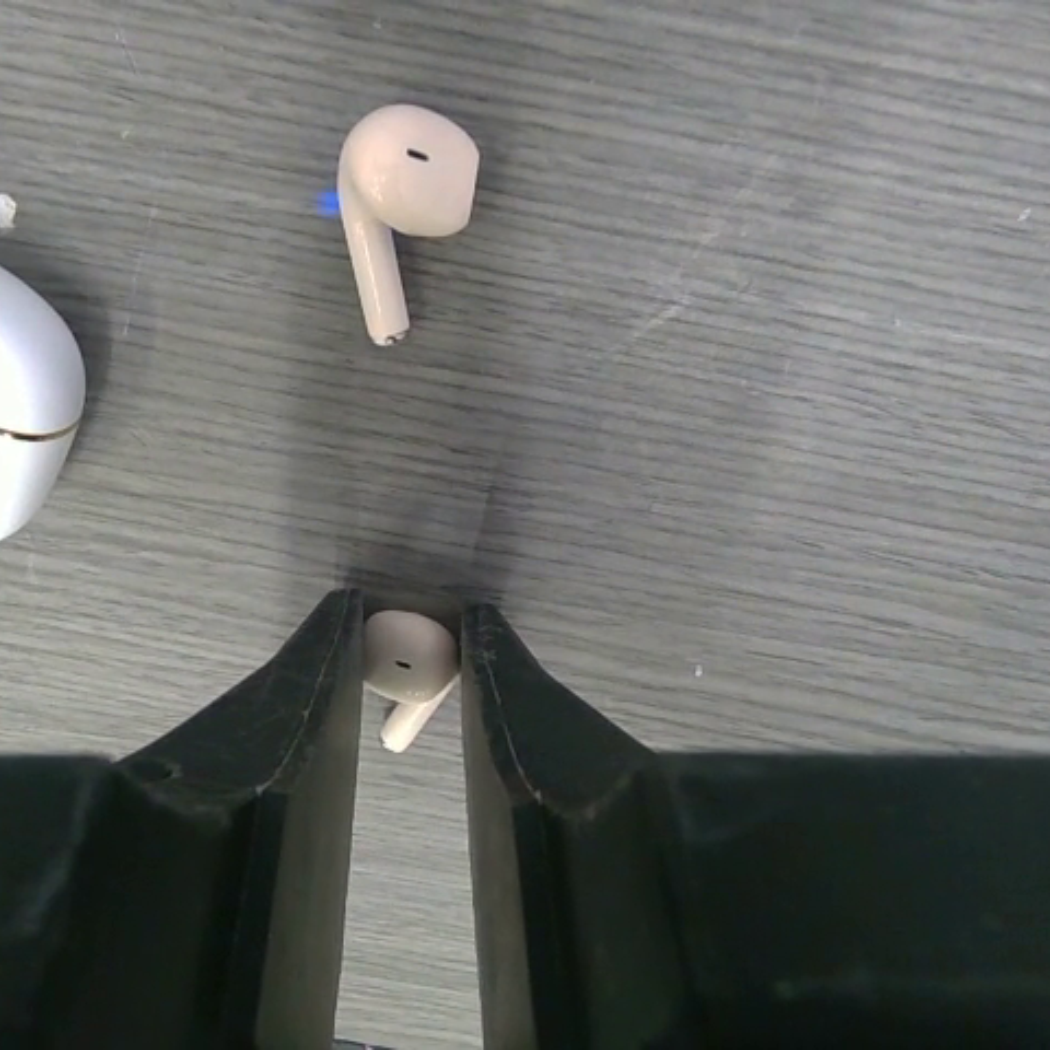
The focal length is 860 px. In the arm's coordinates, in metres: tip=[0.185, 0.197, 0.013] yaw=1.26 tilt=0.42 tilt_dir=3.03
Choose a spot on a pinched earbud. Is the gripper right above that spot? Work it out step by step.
Pinched earbud: pixel (405, 652)
Going straight down, the gripper lands at: (409, 627)
Gap right in the picture ≈ 0.000 m
Gap up in the picture ≈ -0.003 m
Picture right, in the arm's axes = (cos(yaw), sin(yaw)) = (cos(1.26), sin(1.26)) = (0.306, 0.952)
Picture up, in the arm's axes = (-sin(yaw), cos(yaw)) = (-0.952, 0.306)
Move = gap right · picture right + gap up · picture up = 0.000 · (0.306, 0.952) + (-0.003) · (-0.952, 0.306) = (0.003, -0.001) m
Goal = tip + move = (0.185, 0.197) + (0.003, -0.001) = (0.188, 0.196) m
Distance to move = √(0.003² + (-0.001)²) = 0.003 m
Lined up (within 0.02 m)? 0.003 < 0.02, so yes
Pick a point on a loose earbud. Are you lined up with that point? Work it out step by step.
Loose earbud: pixel (405, 187)
Going straight down, the gripper lands at: (409, 627)
Gap right in the picture ≈ 0.002 m
Gap up in the picture ≈ 0.073 m
Picture right, in the arm's axes = (cos(yaw), sin(yaw)) = (cos(1.26), sin(1.26)) = (0.306, 0.952)
Picture up, in the arm's axes = (-sin(yaw), cos(yaw)) = (-0.952, 0.306)
Move = gap right · picture right + gap up · picture up = 0.002 · (0.306, 0.952) + 0.073 · (-0.952, 0.306) = (-0.069, 0.024) m
Goal = tip + move = (0.185, 0.197) + (-0.069, 0.024) = (0.116, 0.221) m
Distance to move = √((-0.069)² + 0.024²) = 0.073 m
Lined up (within 0.02 m)? 0.073 ≥ 0.02, so no
